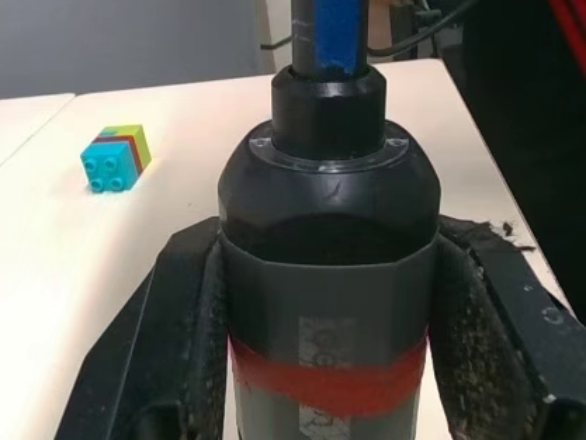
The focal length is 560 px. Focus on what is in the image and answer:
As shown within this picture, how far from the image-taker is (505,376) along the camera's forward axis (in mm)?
65

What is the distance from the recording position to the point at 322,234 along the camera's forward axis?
7.3 centimetres

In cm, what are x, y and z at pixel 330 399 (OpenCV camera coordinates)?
(0.6, 2.6, 8.3)

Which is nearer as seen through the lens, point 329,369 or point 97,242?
point 329,369

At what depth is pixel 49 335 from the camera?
11.41 inches

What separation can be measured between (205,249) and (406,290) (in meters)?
0.029

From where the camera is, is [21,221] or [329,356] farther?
[21,221]

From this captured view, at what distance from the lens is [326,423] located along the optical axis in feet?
0.280

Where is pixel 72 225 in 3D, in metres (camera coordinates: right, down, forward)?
(-0.151, 0.004, 0.378)

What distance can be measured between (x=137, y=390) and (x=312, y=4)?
2.00 inches

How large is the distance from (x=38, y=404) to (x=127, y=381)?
0.731 feet

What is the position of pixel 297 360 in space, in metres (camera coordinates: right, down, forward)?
(0.001, 0.020, 0.082)

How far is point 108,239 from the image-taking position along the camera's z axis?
0.359 m

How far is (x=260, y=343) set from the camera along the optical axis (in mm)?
83

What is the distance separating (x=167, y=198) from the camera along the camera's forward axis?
39.3 cm

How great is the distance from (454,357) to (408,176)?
0.027 metres

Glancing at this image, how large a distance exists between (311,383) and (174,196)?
328 mm

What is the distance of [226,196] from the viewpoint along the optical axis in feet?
0.264

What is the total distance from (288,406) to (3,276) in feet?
1.012

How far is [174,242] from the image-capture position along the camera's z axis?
83mm
